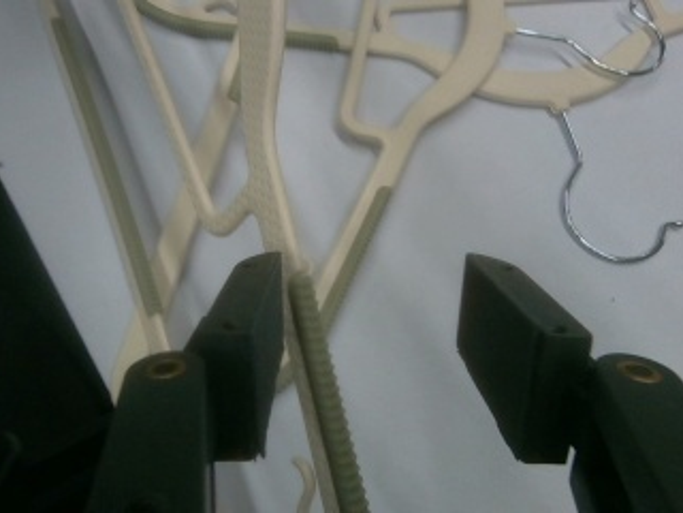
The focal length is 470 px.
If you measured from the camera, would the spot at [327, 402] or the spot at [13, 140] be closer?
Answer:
spot at [327, 402]
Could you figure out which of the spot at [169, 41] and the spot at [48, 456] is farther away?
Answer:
spot at [169, 41]
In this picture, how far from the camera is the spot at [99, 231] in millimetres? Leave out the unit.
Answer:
186
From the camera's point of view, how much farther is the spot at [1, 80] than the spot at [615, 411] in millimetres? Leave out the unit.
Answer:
143
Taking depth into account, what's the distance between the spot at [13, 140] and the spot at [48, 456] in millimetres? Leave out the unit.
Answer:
192
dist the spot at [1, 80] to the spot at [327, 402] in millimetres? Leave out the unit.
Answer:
220
